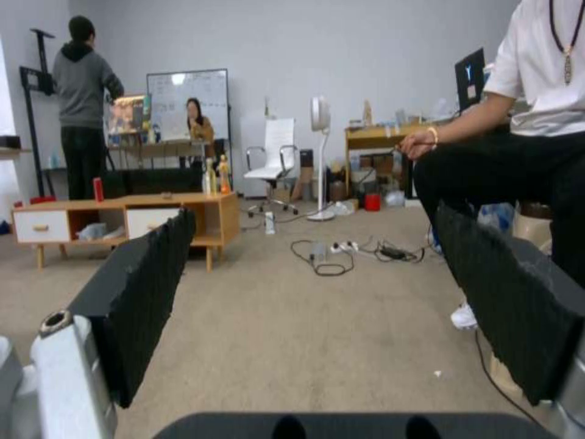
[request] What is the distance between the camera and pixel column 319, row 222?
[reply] It's about 322.7 centimetres away.
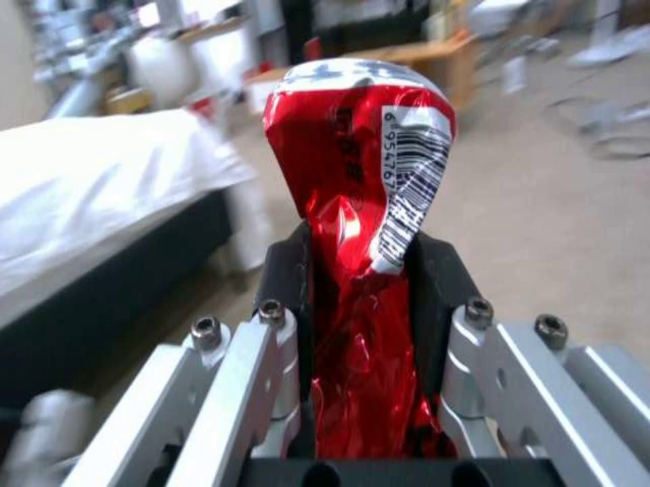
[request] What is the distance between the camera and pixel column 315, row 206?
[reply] It's about 11.7 centimetres away.
